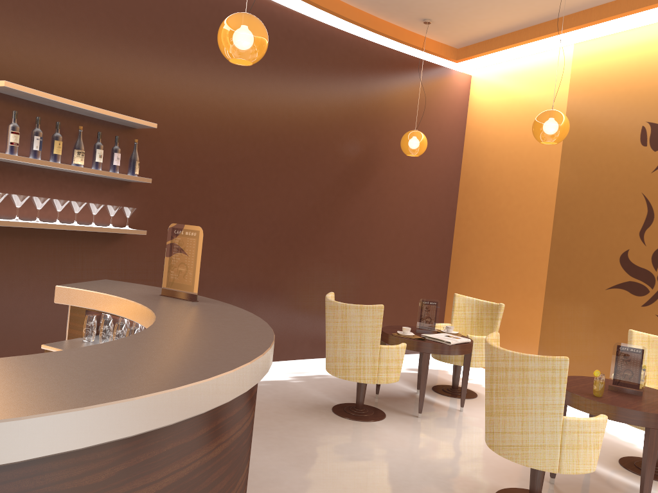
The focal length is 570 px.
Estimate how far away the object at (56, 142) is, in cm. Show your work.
Opposite edges: (58, 121), (55, 162)
Real size ≈ 28.9 cm
Size in the image = √((58 − 55)² + (162 − 121)²) = 41 px
Distance from the camera = focal length × real size / size in the image = 570 × 28.9 / 41 = 401.8 cm
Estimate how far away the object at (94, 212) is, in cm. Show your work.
Opposite edges: (97, 204), (93, 226)
Real size ≈ 17.4 cm
Size in the image = √((97 − 93)² + (226 − 204)²) = 22 px
Distance from the camera = focal length × real size / size in the image = 570 × 17.4 / 22 = 450.8 cm
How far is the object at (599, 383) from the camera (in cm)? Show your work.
Opposite edges: (599, 370), (598, 396)
Real size ≈ 17.1 cm
Size in the image = √((599 − 598)² + (396 − 370)²) = 26 px
Distance from the camera = focal length × real size / size in the image = 570 × 17.1 / 26 = 374.9 cm
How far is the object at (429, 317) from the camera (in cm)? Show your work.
Opposite edges: (426, 299), (421, 333)
Real size ≈ 32.9 cm
Size in the image = √((426 − 421)² + (333 − 299)²) = 34 px
Distance from the camera = focal length × real size / size in the image = 570 × 32.9 / 34 = 551.6 cm
